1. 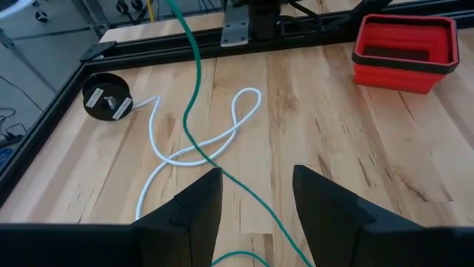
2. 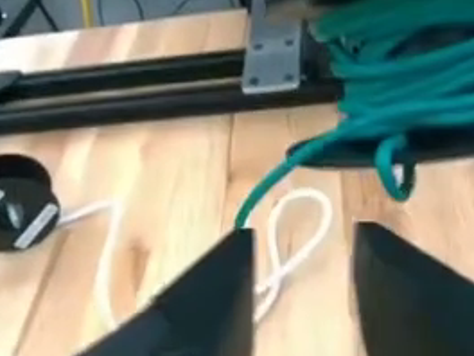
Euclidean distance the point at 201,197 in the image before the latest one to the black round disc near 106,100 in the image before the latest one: 35 centimeters
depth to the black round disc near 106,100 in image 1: 36 centimeters
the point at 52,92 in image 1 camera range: 185 centimeters
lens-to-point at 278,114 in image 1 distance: 34 centimeters
